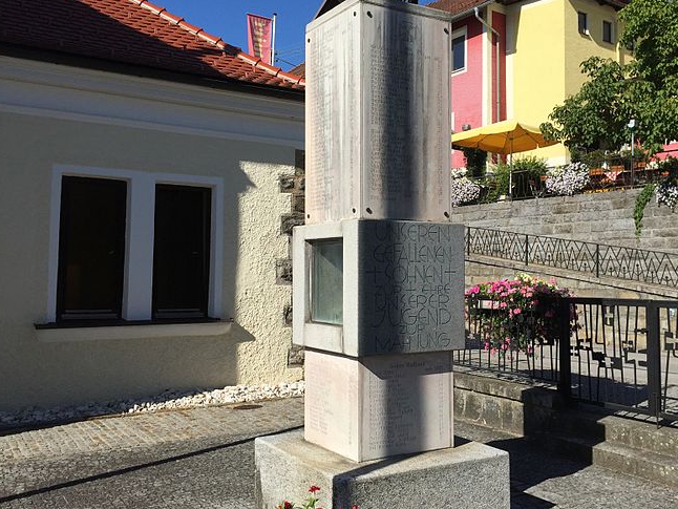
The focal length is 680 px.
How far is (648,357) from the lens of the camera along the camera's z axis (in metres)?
5.51

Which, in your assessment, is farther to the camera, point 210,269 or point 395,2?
point 210,269

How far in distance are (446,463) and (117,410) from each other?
4.93 m

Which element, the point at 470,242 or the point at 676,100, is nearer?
the point at 676,100

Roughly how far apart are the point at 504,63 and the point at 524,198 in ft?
26.7

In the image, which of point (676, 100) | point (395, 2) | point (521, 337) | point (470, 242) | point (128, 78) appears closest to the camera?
point (395, 2)

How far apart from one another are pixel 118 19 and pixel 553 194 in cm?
1199

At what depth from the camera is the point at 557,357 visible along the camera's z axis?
6.47 meters

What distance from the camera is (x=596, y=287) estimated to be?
13.6 meters

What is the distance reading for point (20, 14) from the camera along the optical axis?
8.34 m

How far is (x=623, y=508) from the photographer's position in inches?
181

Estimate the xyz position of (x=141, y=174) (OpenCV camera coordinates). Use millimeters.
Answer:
(-2390, -967, 8295)

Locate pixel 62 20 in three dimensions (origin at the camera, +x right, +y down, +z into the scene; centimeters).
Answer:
(-346, -293, 858)

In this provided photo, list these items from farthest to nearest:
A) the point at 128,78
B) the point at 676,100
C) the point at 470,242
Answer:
the point at 470,242, the point at 676,100, the point at 128,78

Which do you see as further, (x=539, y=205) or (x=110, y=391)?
(x=539, y=205)

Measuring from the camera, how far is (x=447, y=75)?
14.5 feet

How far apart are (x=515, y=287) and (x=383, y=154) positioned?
336cm

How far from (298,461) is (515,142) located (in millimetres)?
18267

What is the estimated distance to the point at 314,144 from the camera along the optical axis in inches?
179

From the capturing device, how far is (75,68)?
7.82 meters

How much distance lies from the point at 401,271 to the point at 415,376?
666 mm

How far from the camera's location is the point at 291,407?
7959 millimetres

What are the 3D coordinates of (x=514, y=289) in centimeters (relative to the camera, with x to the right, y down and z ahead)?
(181, 36, 698)
